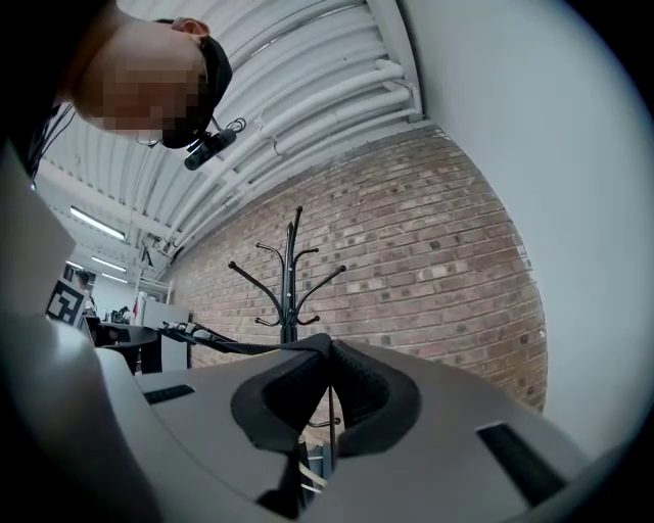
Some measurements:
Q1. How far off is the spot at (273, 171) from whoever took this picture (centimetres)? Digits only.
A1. 112.2

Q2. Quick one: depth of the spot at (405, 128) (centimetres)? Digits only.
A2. 86.0

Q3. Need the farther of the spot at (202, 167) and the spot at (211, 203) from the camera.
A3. spot at (211, 203)

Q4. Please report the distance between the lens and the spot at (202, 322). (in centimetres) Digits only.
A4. 119.9

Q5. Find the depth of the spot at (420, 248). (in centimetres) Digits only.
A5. 60.3

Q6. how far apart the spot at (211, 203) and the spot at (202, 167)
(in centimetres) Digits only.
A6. 38.0

